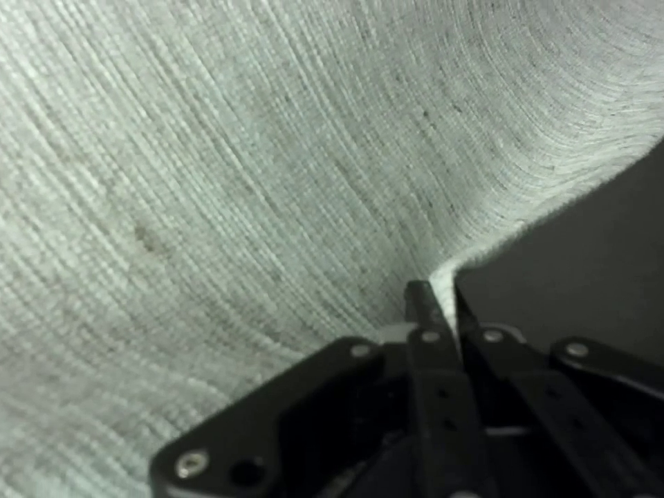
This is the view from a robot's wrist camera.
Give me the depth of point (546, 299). Roughly 199.3 cm.
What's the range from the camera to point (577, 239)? Roughly 180.3 cm.
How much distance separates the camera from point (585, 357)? Roughly 11.7 cm.
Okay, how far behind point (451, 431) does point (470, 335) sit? Roughly 4.2 cm.
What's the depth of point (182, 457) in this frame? Roughly 8.7 cm.
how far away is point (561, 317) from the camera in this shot Roughly 197.9 cm.
